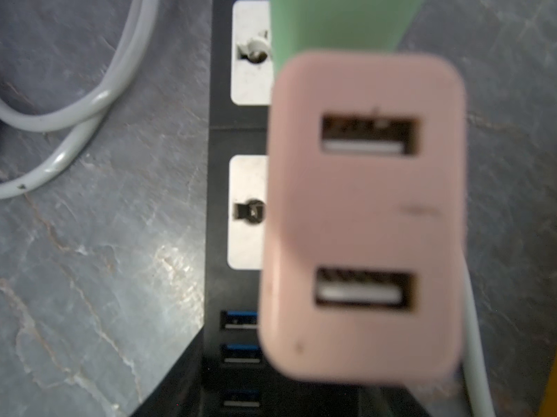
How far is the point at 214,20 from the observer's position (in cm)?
7.7

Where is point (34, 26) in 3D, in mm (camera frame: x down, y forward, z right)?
(-88, 119, -126)

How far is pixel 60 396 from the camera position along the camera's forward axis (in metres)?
0.111

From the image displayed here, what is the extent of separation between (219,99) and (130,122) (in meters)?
0.065

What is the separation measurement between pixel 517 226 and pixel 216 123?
12.8 centimetres

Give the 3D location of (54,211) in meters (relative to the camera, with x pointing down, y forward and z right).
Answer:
(0.001, 0.114, -0.109)

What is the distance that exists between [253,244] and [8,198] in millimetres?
134

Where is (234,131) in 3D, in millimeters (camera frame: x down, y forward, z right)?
(-23, 75, -14)

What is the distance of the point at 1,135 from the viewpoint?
0.385ft

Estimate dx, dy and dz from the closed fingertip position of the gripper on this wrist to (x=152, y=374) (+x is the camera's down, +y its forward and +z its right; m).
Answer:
(0.023, 0.013, -0.056)

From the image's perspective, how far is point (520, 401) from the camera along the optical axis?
97 mm

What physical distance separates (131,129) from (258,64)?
75 millimetres

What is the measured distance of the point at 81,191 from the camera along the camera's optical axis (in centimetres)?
11.4

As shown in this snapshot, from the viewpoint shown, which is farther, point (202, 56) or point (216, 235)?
point (202, 56)

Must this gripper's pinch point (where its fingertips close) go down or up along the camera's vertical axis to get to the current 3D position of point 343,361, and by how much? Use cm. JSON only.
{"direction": "up", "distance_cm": 2.3}

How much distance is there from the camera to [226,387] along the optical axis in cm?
7.4

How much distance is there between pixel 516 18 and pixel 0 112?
242 mm

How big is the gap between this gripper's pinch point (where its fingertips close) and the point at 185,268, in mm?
49

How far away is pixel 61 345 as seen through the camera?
112 mm

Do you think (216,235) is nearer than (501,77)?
Yes

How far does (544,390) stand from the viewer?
0.097 meters

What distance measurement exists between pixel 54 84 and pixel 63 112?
30 millimetres

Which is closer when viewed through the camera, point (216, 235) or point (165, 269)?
point (216, 235)

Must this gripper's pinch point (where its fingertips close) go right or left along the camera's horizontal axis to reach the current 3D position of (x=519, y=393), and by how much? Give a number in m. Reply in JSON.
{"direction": "right", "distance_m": 0.099}

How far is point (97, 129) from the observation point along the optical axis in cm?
11.4
